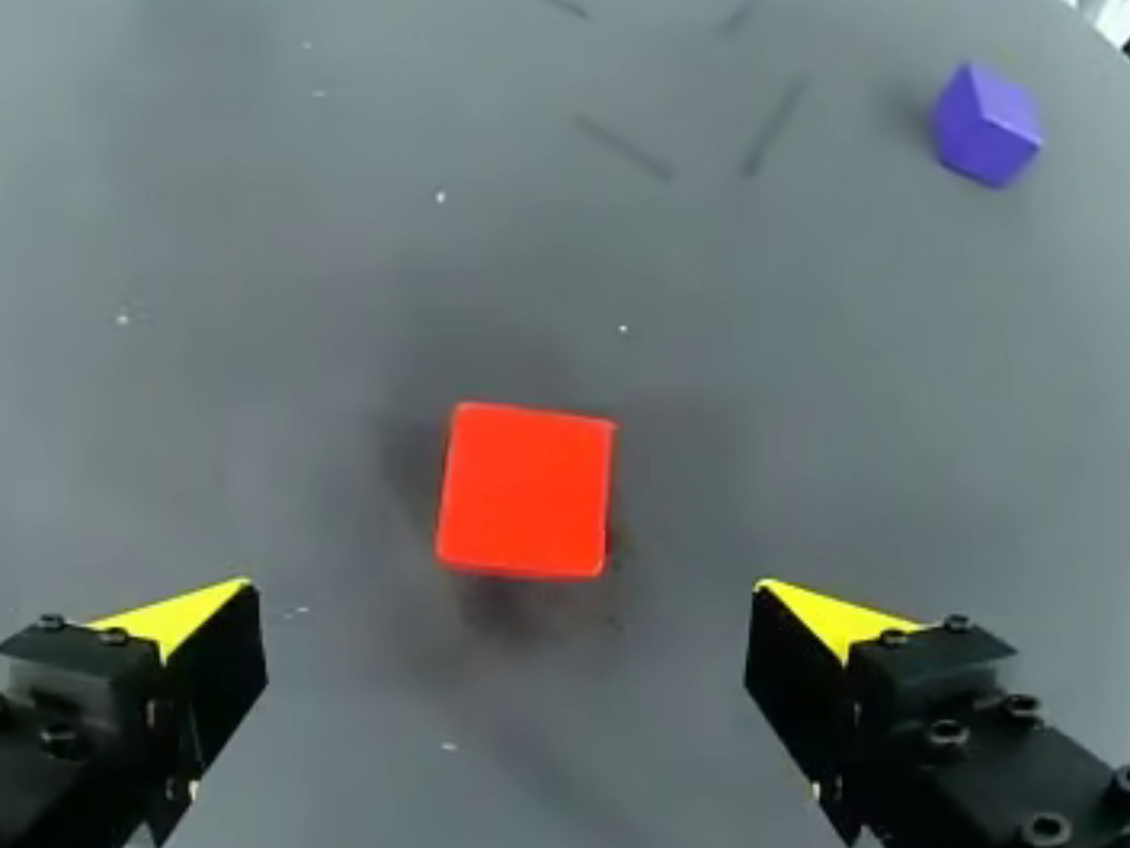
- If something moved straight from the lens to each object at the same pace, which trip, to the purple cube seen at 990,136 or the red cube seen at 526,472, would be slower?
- the purple cube
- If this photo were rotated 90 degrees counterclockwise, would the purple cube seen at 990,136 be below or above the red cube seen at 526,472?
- above
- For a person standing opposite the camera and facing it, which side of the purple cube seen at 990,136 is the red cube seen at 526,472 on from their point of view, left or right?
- right
